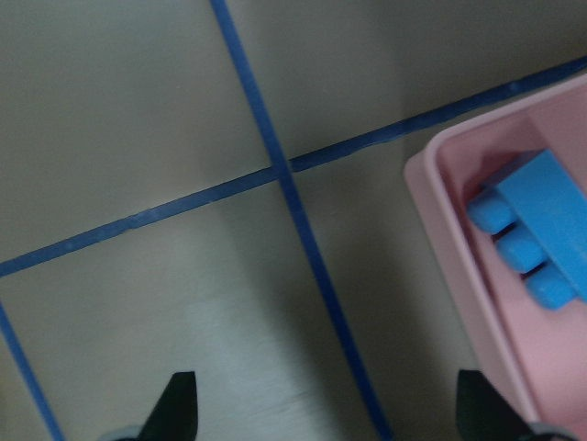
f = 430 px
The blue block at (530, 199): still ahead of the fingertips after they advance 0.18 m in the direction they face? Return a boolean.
false
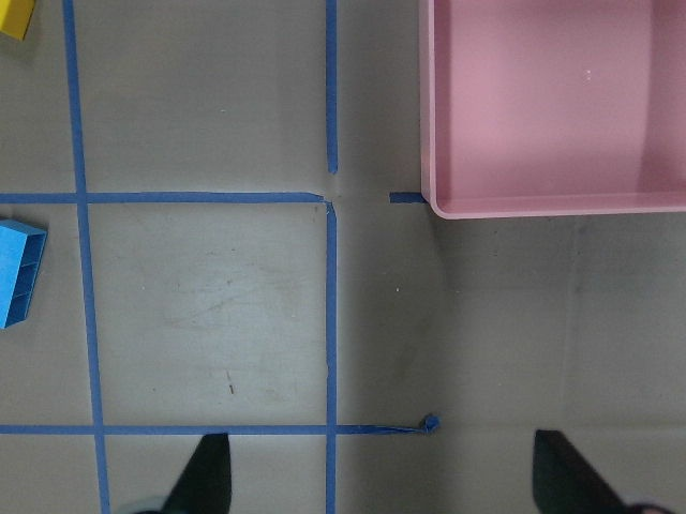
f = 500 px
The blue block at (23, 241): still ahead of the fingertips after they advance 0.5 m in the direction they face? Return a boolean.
false
